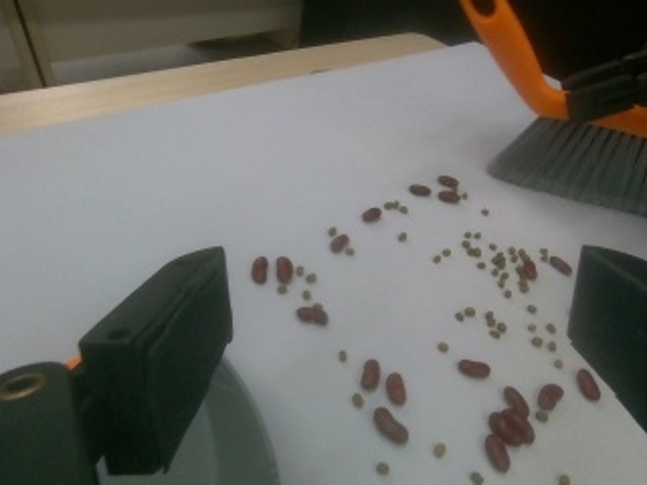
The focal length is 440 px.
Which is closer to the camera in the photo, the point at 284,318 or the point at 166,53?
the point at 284,318

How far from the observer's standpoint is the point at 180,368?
2.95 inches

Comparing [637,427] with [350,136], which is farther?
[350,136]

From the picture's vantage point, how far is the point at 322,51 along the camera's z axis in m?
0.546

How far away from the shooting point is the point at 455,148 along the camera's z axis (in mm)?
374

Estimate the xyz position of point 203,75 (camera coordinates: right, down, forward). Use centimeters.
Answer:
(-12.2, -17.1, 45.9)

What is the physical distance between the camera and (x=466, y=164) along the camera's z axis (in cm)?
35.5

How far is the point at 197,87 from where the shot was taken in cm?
43.9

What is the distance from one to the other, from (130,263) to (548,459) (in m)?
0.226

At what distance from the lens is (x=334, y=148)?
350mm

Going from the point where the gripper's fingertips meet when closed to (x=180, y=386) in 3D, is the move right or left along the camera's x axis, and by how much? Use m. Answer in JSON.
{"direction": "left", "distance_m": 0.042}

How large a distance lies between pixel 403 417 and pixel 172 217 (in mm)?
175

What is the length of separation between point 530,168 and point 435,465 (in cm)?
27.2

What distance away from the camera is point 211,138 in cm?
33.9

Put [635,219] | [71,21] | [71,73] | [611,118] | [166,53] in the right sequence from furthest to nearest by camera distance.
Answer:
1. [166,53]
2. [71,73]
3. [71,21]
4. [635,219]
5. [611,118]

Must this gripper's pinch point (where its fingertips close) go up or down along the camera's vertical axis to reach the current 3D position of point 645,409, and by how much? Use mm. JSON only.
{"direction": "down", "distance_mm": 21}

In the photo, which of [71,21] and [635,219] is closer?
[635,219]

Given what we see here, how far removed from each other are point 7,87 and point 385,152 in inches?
56.12

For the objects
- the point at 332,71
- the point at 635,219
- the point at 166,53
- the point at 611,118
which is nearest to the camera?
the point at 611,118

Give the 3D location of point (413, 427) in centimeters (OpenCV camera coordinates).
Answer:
(4.0, 8.2, 19.0)

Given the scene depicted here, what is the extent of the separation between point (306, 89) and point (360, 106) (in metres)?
0.054

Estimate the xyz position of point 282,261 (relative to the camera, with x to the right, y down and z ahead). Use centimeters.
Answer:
(-2.3, 1.1, 24.9)

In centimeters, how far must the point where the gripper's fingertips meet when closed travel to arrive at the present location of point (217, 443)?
10.8

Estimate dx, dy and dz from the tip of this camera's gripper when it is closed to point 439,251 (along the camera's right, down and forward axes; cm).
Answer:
(5.6, -0.2, 16.3)

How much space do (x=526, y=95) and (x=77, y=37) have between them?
137.6 cm

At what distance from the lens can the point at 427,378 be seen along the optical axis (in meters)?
0.208

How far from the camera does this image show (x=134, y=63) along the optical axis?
158.1cm
